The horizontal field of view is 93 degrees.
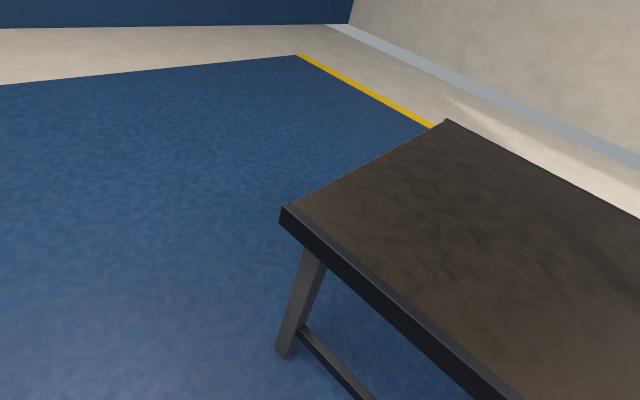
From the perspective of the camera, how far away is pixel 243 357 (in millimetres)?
1307

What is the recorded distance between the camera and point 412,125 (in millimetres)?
3469

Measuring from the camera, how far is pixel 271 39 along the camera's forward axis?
4689 mm

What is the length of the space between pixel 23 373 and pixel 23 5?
12.165ft

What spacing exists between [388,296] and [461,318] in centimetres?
16.6

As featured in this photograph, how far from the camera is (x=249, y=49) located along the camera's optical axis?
4147 mm

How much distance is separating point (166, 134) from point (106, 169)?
21.15 inches

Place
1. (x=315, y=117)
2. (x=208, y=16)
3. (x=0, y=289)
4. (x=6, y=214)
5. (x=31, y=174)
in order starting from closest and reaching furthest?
(x=0, y=289) → (x=6, y=214) → (x=31, y=174) → (x=315, y=117) → (x=208, y=16)

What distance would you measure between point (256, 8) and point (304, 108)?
2.853m

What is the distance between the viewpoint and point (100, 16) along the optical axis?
3.529 m

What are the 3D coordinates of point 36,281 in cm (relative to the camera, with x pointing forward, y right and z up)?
(134.9, -124.6, -35.8)

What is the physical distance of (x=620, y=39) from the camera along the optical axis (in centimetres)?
417.5

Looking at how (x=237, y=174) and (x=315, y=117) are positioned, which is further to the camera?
(x=315, y=117)

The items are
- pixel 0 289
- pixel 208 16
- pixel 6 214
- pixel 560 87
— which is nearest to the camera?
pixel 0 289

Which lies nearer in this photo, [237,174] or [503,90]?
[237,174]

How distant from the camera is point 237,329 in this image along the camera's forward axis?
138.7cm

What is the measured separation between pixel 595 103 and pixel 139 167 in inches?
236.84

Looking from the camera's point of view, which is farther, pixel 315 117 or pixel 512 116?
pixel 512 116

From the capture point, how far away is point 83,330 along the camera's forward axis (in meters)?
1.249

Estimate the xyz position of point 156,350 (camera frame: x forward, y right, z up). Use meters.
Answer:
(1.254, -0.668, -0.615)

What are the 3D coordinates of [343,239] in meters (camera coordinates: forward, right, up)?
(0.763, 0.058, -0.098)

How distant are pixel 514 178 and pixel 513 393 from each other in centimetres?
87.6

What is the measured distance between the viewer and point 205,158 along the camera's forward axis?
223.0 centimetres
